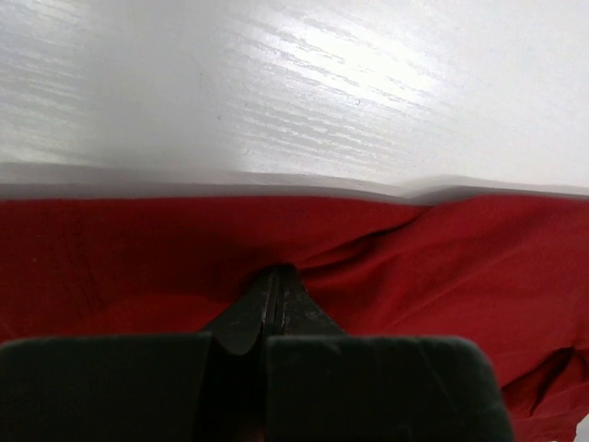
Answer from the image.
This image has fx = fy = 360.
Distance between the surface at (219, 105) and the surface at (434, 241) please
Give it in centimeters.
10.7 cm
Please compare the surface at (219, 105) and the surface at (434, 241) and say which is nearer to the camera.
the surface at (219, 105)
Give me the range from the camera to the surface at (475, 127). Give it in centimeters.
14.3 cm
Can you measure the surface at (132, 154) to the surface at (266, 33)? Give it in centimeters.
5.1 cm
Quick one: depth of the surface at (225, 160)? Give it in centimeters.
11.5 cm
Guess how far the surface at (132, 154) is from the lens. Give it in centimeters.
10.5 cm
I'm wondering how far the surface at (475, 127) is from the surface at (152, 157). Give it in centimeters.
12.1 cm
